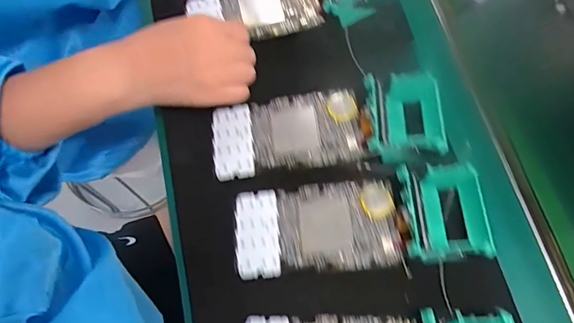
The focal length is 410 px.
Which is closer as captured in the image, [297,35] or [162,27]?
[162,27]

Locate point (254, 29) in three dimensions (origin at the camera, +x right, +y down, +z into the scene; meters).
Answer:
(-0.032, -0.129, 0.403)

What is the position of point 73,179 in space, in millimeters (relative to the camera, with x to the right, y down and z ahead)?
(-310, 26, 597)

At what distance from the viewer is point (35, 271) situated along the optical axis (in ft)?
0.960

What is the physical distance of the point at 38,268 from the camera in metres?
0.295

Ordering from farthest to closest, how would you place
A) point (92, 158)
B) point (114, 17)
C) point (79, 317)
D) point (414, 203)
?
point (92, 158) → point (114, 17) → point (414, 203) → point (79, 317)

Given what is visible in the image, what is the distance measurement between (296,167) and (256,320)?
12.5 cm

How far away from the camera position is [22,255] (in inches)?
11.65

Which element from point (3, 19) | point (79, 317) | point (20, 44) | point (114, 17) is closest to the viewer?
point (79, 317)

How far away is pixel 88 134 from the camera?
55.6 cm

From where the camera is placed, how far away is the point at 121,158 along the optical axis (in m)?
0.584

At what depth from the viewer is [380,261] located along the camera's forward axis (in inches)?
12.38

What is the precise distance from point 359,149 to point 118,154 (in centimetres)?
38.0

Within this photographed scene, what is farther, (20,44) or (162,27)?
(20,44)

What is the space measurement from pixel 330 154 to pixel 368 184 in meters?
0.040

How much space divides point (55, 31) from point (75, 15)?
0.107ft

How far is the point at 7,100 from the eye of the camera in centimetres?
31.6

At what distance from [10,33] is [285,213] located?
1.138 feet

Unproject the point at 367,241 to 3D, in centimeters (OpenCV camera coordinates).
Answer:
(6.3, 6.3, 32.3)

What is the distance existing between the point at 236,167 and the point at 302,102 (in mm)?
85

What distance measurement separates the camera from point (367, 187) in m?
0.340

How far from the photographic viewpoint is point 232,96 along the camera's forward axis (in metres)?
0.355

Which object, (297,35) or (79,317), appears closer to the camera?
(79,317)
